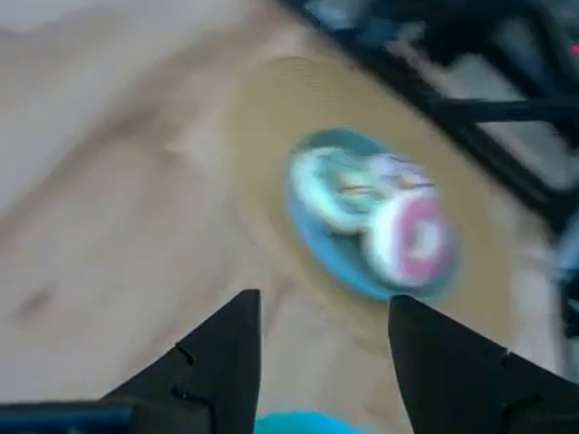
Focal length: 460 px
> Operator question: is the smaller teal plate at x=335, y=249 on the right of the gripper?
yes
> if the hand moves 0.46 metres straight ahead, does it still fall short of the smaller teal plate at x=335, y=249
no
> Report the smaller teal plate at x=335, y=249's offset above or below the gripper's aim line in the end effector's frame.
down: 0.099 metres
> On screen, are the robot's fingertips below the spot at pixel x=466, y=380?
no
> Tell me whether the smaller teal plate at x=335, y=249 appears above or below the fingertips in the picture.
above
